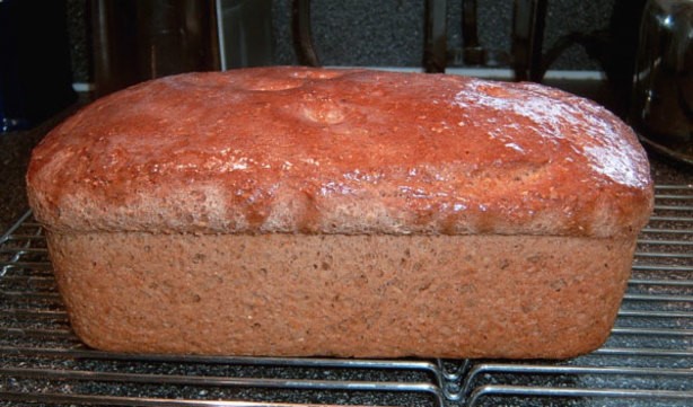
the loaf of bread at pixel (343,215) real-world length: 9.6 inches
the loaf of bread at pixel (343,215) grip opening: 4.5 inches
